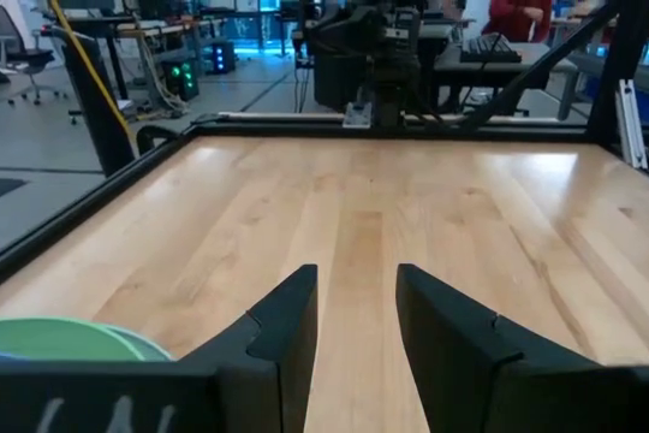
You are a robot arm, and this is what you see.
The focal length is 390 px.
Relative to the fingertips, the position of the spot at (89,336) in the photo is lower.
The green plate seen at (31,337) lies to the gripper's left.
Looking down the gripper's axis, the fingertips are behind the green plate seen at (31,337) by 11 cm.
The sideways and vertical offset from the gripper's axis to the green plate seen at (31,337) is 20 cm to the left and 10 cm down.
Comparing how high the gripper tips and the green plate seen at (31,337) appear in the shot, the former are higher.
